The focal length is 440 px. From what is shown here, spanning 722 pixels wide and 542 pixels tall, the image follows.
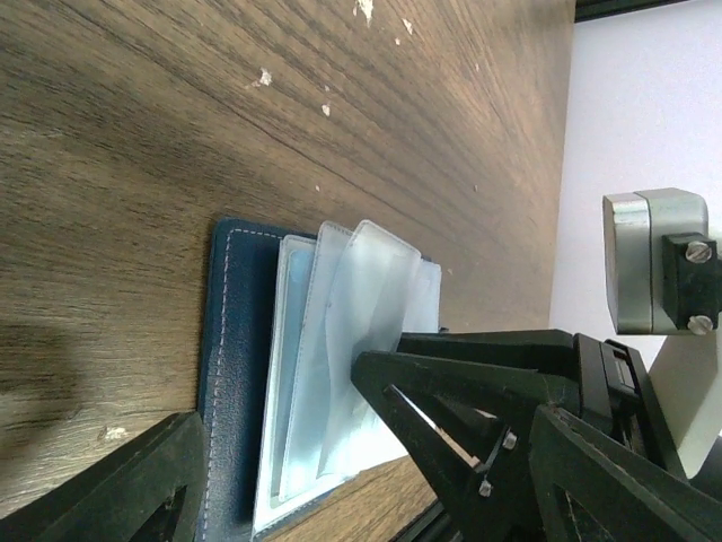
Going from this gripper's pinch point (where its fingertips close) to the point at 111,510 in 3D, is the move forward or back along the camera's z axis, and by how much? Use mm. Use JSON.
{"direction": "back", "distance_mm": 34}

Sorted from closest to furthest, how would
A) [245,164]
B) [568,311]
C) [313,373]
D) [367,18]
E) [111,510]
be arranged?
[111,510], [245,164], [313,373], [367,18], [568,311]

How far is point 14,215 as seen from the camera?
85mm

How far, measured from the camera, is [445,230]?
0.935ft

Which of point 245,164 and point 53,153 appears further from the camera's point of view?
point 245,164

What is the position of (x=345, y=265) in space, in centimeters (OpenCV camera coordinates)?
(-0.7, -0.3, 16.4)

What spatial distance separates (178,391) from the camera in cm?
12.0

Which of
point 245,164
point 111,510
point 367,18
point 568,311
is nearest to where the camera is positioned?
point 111,510

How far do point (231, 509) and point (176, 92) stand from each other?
12.3 centimetres

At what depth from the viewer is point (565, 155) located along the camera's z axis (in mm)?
761

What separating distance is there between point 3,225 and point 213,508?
0.313 feet

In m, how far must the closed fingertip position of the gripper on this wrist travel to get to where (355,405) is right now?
0.09

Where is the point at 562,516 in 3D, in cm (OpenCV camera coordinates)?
(3.6, 4.4, 8.0)

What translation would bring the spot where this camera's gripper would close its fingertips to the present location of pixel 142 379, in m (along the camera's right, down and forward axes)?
(-0.057, -0.008, 0.015)

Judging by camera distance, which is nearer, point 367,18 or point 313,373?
point 313,373

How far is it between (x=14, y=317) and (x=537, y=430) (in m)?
0.11

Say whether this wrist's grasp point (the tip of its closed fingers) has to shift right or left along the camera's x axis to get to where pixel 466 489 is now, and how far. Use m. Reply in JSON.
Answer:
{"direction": "right", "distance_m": 0.034}

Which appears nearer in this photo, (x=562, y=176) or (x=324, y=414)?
(x=324, y=414)

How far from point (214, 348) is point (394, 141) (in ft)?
0.45

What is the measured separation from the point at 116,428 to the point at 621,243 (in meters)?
0.14

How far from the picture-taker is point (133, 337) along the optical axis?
4.25 inches

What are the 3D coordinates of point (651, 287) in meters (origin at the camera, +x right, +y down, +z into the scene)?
(0.083, 0.004, 0.127)

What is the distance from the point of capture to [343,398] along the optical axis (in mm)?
171

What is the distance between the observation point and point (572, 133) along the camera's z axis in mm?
761

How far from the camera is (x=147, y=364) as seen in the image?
11.1 cm

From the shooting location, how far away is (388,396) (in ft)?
0.55

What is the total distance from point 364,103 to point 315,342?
0.11 m
